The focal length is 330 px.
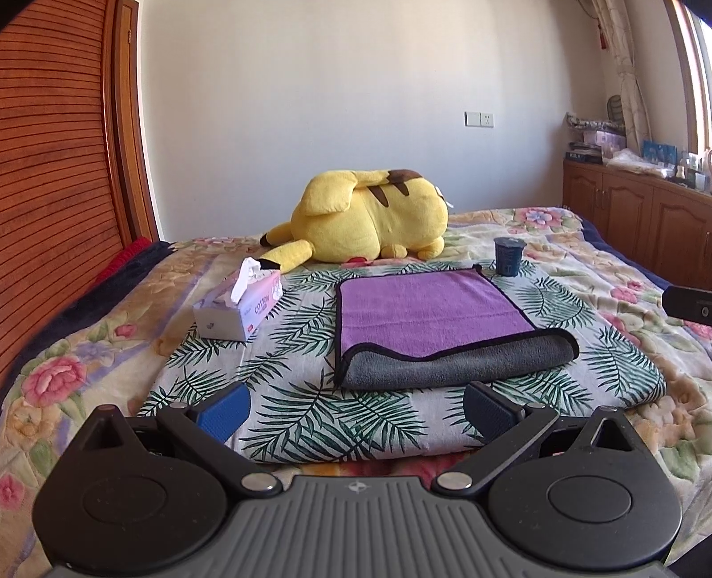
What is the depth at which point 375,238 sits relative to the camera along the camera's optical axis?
76.4cm

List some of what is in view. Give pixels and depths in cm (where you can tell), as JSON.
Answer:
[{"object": "tissue box", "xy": [240, 307], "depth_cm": 43.7}, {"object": "dark blue cup", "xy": [508, 256], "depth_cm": 59.3}, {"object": "yellow plush toy", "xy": [369, 218], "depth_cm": 75.6}, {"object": "palm-leaf cloth", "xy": [289, 391], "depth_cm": 35.7}, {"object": "towel", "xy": [426, 311], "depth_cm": 49.7}, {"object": "slatted wooden wardrobe", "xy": [53, 178]}]

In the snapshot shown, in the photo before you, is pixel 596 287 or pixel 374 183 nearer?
pixel 596 287

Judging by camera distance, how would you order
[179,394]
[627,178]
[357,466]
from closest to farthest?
1. [357,466]
2. [179,394]
3. [627,178]

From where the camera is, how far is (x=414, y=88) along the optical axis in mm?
1456

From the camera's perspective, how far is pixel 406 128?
156.4cm

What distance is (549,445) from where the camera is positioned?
81mm

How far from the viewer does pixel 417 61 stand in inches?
54.28

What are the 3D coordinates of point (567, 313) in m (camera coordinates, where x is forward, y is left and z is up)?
(0.468, -0.342, -0.009)

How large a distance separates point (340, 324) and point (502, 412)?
37.9 centimetres

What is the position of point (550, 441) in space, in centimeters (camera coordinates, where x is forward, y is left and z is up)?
(8.1, -5.7, -4.0)

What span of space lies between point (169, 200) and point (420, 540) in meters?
2.088

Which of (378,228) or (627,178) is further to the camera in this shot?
(627,178)

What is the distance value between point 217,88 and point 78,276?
1384 mm

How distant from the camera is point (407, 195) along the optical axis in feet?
2.474

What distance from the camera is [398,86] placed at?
1.451 meters

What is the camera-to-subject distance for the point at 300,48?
52.14 inches

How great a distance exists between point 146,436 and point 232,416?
0.040m
